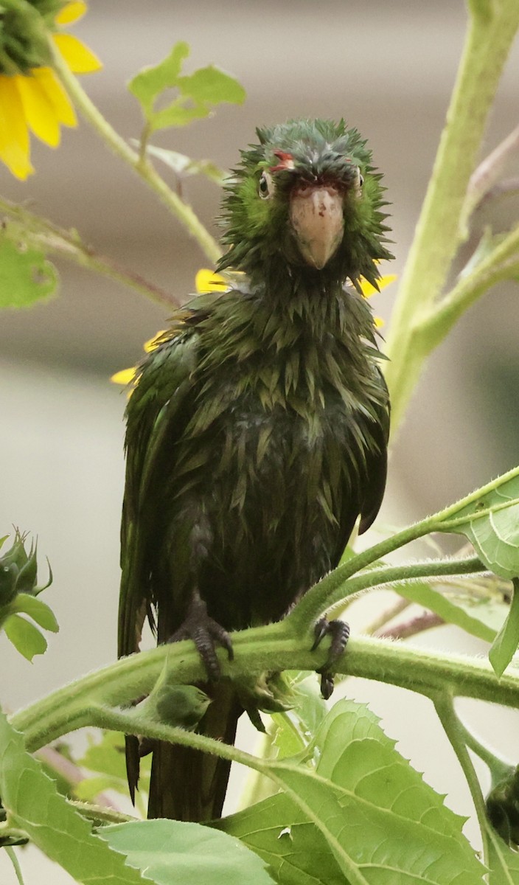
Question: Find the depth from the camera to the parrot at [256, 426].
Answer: 56 centimetres.

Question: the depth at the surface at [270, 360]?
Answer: 56 centimetres.

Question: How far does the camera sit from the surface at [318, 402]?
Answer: 56 centimetres.

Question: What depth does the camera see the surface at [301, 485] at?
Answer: 57 centimetres.

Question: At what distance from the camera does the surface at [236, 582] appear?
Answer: 59 centimetres.

